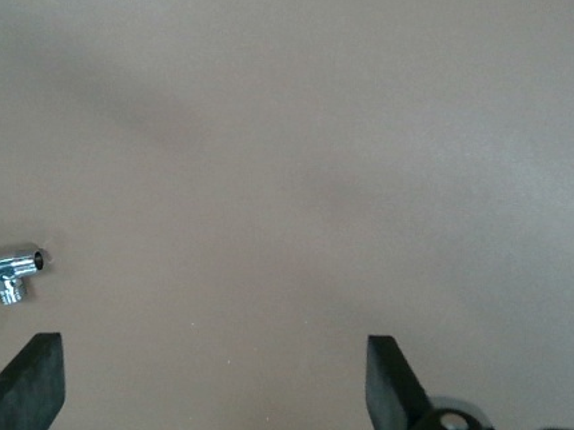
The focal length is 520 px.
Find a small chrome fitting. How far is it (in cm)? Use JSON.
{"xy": [4, 270], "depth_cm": 38.3}
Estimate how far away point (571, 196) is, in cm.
37.0
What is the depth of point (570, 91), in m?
0.357
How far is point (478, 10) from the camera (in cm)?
35.0
